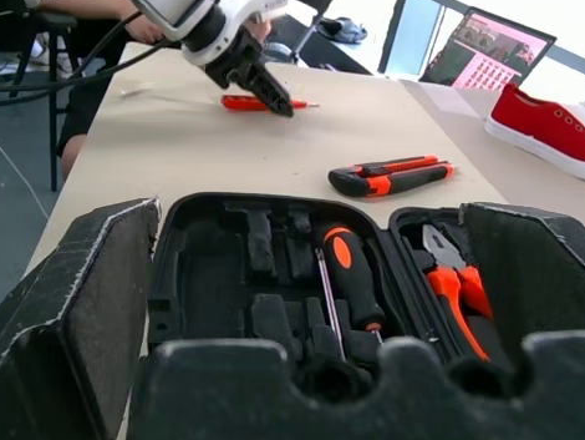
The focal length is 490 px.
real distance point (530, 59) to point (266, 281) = 87.4 cm.
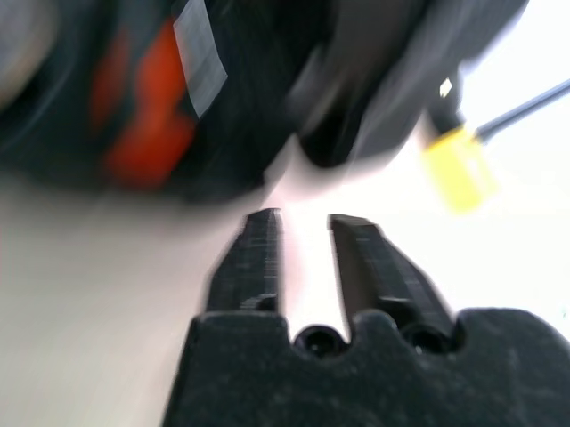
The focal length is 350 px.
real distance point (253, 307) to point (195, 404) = 2.4 cm.
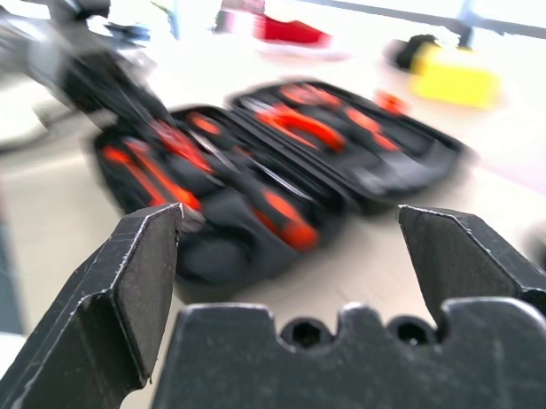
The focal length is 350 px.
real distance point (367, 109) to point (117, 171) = 26.3 cm.
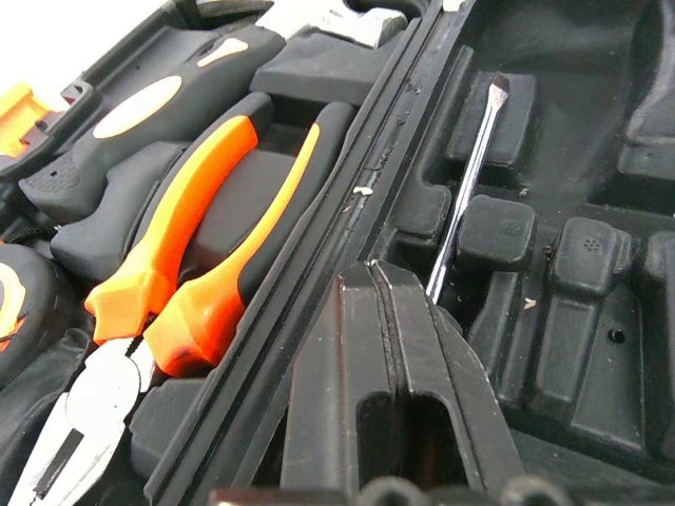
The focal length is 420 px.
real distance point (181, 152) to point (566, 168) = 12.4 cm.
